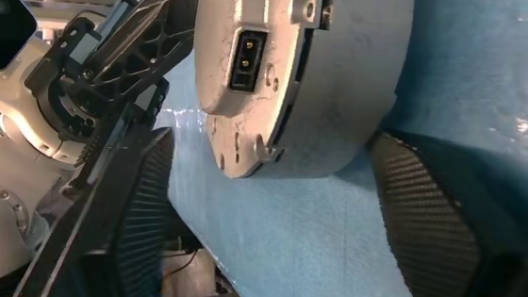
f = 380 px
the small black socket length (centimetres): 1.7
